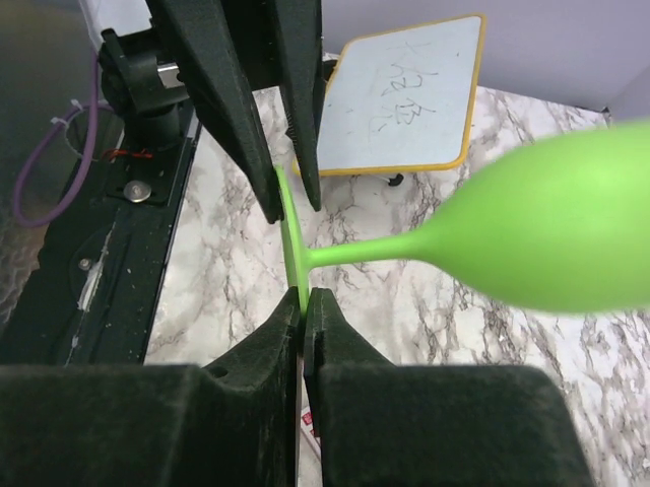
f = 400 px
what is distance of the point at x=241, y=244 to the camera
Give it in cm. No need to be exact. roughly 47cm
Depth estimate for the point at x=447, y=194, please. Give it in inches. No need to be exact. roughly 23in
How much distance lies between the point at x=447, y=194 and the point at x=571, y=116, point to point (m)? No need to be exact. roughly 0.36m
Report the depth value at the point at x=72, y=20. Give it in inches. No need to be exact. roughly 22in
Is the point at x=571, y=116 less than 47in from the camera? yes
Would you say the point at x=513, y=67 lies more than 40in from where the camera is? no
